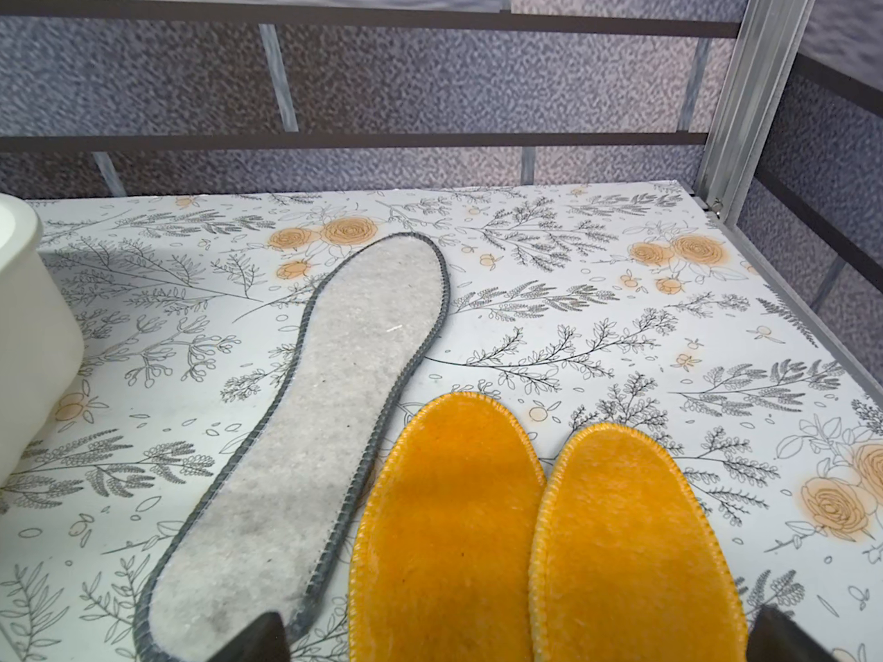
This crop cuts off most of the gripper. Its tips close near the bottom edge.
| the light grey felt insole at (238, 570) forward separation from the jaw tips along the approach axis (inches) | 2.2 |
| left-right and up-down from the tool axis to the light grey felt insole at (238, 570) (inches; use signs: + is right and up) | -3.9, -1.8 |
